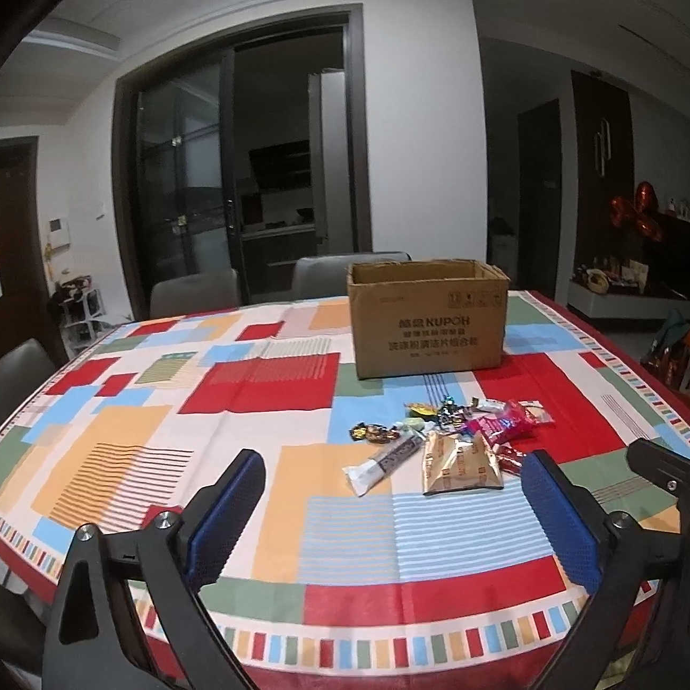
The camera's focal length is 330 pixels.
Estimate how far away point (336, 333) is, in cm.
67.6
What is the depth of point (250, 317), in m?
0.80
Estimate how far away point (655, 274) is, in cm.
226.3
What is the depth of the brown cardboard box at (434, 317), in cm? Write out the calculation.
True span ≈ 22.8 cm
Edges: (351, 321), (505, 314)
Span in pixels = √((505 - 351)² + (321 - 314)²) = 154 px
Distance from the camera = focal length × true span / span in pixels = 330 × 22.8 / 154 = 48.9 cm
